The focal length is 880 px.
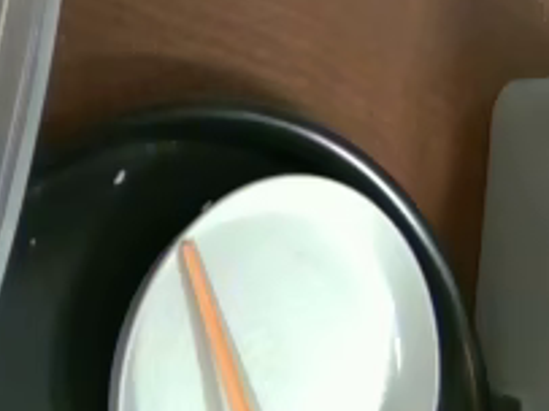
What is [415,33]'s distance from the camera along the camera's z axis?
0.48m

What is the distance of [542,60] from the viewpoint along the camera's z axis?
564 millimetres

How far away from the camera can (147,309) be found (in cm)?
34.9

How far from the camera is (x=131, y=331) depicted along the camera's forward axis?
0.32 m

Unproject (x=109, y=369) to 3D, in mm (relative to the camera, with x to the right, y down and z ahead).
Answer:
(-65, 65, 339)

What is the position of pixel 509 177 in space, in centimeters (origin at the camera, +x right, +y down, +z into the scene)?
(12.6, -1.4, 51.6)

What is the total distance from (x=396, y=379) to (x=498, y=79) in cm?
19.1

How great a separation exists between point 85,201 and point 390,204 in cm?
15.7

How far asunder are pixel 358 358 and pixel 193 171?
0.432 ft

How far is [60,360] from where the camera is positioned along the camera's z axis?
0.32 meters

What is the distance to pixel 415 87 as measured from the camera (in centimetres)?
48.2

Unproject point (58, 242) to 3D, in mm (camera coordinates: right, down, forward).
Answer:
(-82, 14, 325)

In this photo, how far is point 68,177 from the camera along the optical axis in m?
0.33

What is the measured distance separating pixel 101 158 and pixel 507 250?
0.26m

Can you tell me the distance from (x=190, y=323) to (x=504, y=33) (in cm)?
27.9

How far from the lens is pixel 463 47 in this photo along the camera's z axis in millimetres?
512

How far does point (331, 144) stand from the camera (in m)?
0.40
